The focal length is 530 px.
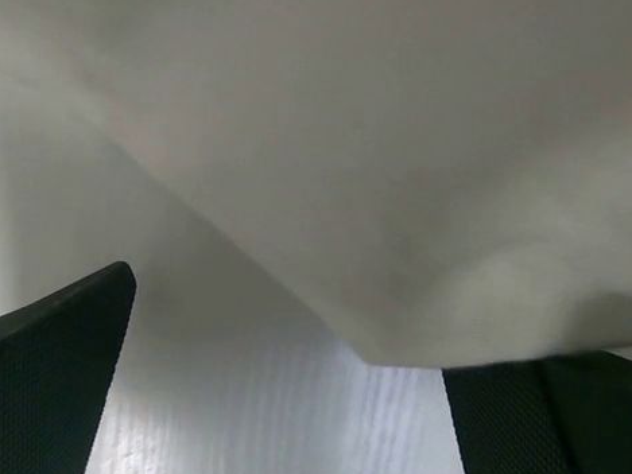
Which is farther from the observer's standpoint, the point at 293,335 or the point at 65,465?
the point at 293,335

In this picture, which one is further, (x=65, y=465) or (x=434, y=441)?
(x=434, y=441)

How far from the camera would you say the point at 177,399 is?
0.524 feet

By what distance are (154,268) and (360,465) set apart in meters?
0.09

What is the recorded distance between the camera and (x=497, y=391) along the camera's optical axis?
0.10 meters

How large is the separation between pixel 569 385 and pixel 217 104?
113mm

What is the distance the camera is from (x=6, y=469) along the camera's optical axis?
0.09m

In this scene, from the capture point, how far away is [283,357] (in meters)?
0.17

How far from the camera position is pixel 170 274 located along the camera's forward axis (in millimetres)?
155

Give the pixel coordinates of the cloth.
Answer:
[407,129]

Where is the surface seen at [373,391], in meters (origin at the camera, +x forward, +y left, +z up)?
(0.176, -0.019, -0.050)

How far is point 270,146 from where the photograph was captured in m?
0.15

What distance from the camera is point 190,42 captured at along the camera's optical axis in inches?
5.74

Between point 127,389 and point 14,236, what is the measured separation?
5.5cm

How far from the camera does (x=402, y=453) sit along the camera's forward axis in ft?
0.59

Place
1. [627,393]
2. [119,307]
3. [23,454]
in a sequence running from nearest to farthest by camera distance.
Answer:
[627,393]
[23,454]
[119,307]

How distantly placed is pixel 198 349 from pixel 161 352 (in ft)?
0.04

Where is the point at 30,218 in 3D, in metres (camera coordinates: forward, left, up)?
(0.144, 0.079, 0.005)
